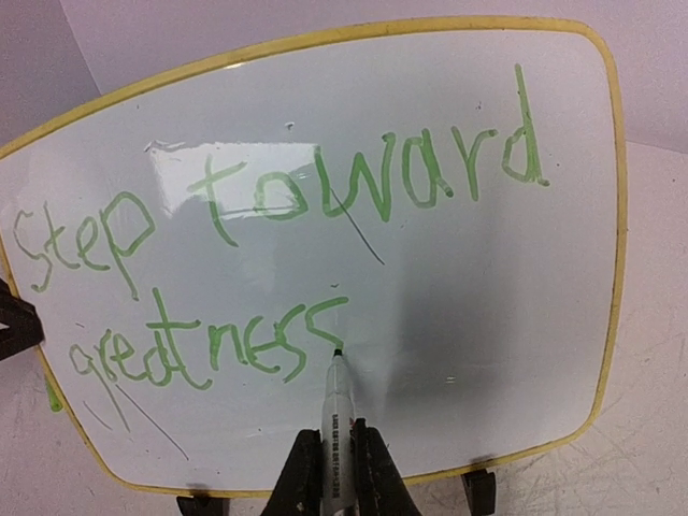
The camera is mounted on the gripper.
Can you tell how much farther the camera is from the point at (37, 314) than from the marker seen at (337, 392)? Report lengths in cm.
2.6
Which is closer: the point at (251, 234), the point at (520, 472)?
point at (251, 234)
Quick sanity check: the point at (74, 491) more than 8 centimeters out from the camera? Yes or no?
Yes
Find the real distance, not the image one, between the point at (163, 425) and the marker seen at (337, 392). Report lengths in cm.
10.6
